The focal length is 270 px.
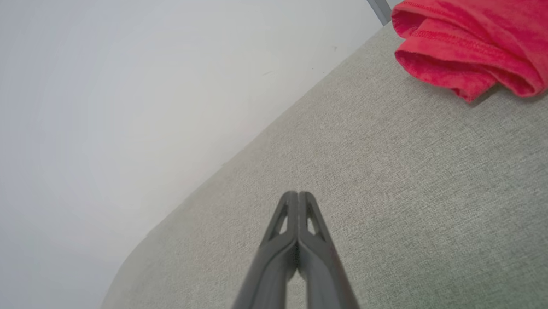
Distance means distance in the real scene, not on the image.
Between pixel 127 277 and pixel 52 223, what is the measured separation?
47.9 cm

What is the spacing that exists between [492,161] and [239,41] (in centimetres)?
54.3

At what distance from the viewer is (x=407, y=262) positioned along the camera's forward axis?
149 mm

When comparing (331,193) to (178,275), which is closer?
(331,193)

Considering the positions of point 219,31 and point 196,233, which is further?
point 219,31

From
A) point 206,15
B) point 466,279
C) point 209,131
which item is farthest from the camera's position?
point 209,131

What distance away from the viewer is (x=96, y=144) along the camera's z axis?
2.339 ft

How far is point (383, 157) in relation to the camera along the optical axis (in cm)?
20.6

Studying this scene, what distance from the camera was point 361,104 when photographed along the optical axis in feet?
0.880

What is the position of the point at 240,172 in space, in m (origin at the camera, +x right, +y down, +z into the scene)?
(-0.045, 0.026, 0.381)

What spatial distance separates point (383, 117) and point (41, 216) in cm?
93.4

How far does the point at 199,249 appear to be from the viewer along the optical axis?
1.074 ft

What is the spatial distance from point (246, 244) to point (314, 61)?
478 millimetres

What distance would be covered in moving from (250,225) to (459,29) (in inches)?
9.47

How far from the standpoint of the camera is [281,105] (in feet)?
2.199

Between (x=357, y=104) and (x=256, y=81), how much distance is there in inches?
15.90

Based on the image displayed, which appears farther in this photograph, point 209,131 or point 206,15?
point 209,131

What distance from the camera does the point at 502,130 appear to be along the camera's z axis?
0.501 feet

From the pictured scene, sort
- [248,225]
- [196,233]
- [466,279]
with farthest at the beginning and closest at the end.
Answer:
[196,233]
[248,225]
[466,279]

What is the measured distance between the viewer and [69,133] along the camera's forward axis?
69.5 centimetres

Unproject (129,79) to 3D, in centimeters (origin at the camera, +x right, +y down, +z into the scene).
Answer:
(-31.5, -16.3, 63.0)

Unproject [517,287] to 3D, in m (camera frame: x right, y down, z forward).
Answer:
(0.112, 0.061, 0.109)

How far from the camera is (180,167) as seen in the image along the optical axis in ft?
2.490
